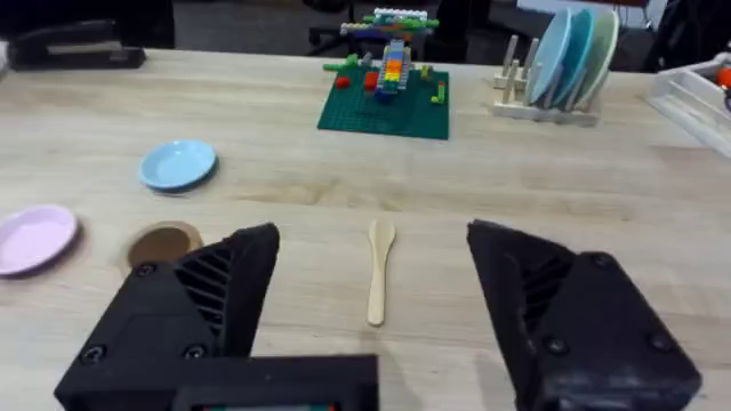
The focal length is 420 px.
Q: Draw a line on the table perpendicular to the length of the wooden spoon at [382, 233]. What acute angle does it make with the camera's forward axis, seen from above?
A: 87 deg
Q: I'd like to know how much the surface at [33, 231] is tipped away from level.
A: 3 deg
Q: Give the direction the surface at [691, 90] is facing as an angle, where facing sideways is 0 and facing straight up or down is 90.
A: 5 deg
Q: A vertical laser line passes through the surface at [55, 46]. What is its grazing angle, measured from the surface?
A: 1 deg
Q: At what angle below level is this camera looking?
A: 47 deg
